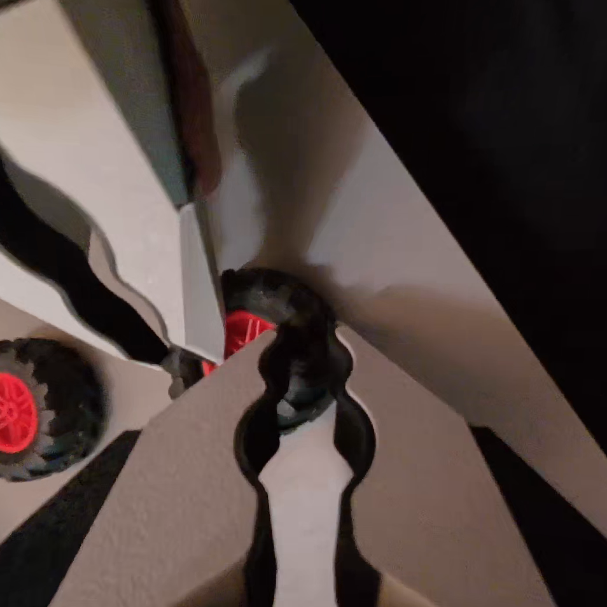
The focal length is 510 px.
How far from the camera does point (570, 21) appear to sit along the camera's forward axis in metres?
0.159

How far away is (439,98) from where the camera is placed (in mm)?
164

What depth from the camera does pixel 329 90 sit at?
0.176 m

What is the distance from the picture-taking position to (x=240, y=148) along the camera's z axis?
187 mm

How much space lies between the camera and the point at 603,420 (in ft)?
0.469

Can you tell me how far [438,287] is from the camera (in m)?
0.160

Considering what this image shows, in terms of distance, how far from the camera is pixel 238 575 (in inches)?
2.53

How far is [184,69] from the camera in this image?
12.3cm

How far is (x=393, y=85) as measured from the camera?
0.557ft
